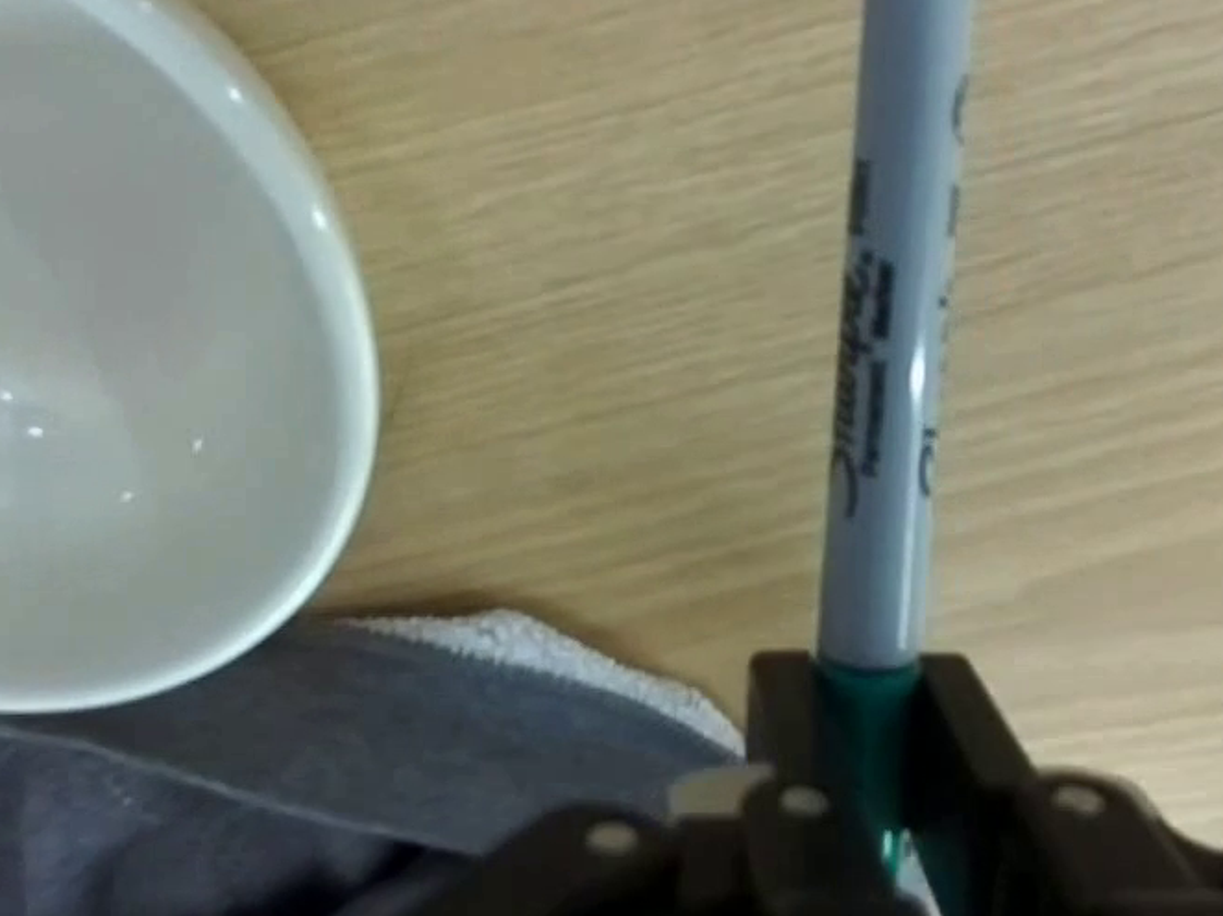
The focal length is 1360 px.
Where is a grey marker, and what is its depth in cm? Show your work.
Position in the image: (908, 98)
Opposite edges: (843, 292), (948, 300)
Span in the image = √((948 − 843)² + (300 − 292)²) = 105 px
Actual span ≈ 1.1 cm
Depth = focal length × actual span / span in the image = 1360 × 1.1 / 105 = 14.2 cm
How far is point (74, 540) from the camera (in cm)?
23.5
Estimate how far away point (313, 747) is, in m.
0.271
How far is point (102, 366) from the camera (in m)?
0.239
